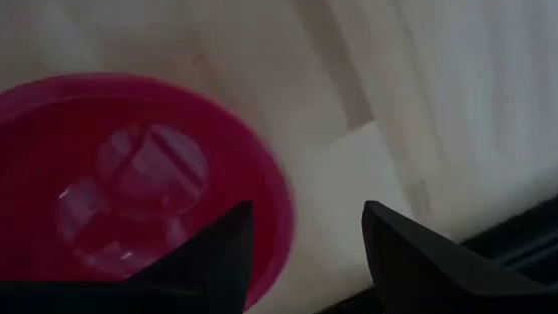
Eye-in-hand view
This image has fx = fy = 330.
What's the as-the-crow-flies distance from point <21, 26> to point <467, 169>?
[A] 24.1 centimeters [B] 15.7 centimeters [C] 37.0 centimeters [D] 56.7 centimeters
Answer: A
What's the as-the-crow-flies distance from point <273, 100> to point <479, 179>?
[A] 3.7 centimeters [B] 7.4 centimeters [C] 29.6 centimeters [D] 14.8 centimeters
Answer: D
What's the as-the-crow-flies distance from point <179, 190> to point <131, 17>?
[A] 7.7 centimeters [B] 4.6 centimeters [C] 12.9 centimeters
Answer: A
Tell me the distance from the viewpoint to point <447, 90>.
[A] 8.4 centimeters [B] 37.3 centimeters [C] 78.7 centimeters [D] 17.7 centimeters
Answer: D
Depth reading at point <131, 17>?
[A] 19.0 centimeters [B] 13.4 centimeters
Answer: B
